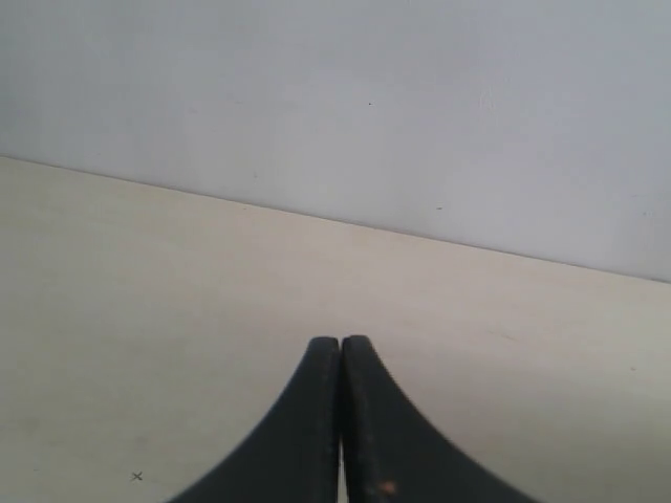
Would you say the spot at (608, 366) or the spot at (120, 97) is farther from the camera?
The spot at (120, 97)

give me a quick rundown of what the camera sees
A mostly bare, pale surface with a plain wall or panel behind it. Dark gripper fingers come up from the bottom edge, and there's a small dark x-shaped mark at the lower left. Nothing is sitting out to be picked up.

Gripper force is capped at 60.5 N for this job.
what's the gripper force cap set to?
60.5 N

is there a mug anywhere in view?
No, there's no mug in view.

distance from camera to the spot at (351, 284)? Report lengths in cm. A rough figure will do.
58 centimetres

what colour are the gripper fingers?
Dark grey, close to black

